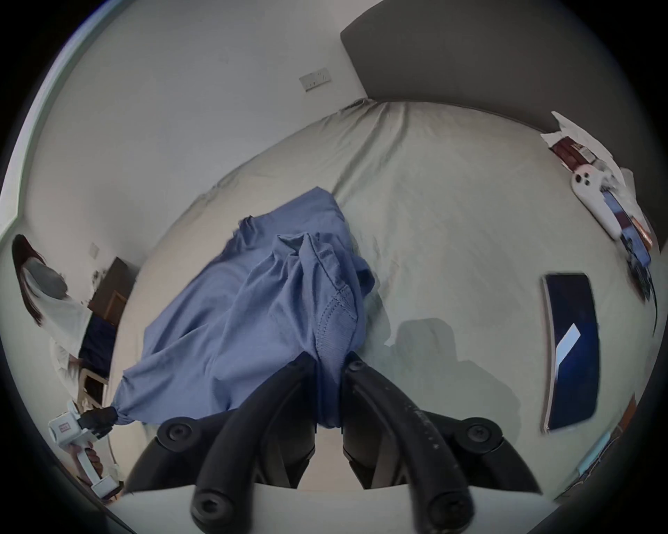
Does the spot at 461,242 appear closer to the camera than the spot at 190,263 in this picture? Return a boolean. True
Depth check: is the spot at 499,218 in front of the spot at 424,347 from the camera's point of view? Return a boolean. False
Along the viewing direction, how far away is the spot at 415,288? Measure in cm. 19.0 cm.
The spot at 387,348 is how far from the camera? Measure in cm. 16.7 cm.
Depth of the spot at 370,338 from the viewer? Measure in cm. 17.9 cm.
